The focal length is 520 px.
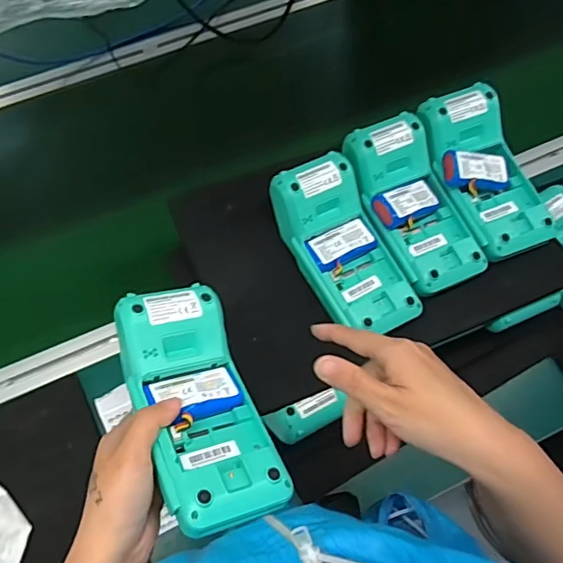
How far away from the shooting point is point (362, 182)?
20.62 inches

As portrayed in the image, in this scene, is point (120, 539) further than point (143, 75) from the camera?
No

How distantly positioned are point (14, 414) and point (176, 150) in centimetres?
52.3

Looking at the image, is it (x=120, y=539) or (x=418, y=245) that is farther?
(x=418, y=245)

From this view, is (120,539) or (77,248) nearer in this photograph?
(120,539)

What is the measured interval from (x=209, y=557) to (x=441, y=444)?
5.77 inches

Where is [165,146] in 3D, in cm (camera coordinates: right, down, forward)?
(-20.3, -22.9, 89.7)

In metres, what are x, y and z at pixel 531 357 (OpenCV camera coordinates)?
(0.290, 0.091, 0.630)

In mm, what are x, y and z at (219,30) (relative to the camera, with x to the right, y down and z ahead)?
(-100, -385, 822)

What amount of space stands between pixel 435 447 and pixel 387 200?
0.870 ft

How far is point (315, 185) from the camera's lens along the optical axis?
484mm

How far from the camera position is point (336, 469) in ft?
1.737

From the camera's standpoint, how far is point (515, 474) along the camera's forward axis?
29.5 centimetres

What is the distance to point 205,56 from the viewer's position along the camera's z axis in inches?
32.87

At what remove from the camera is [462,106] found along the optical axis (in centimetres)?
53.8

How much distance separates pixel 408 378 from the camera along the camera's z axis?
0.315 m

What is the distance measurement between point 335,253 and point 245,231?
0.359 ft

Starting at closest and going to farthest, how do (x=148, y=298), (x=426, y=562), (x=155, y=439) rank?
(x=426, y=562) → (x=155, y=439) → (x=148, y=298)

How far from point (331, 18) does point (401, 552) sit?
87.8 centimetres

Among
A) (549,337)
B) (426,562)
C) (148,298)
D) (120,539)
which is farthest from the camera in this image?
(549,337)

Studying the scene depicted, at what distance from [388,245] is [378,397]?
22.7 cm

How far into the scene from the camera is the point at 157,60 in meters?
0.835

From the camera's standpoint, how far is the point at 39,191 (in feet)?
2.936
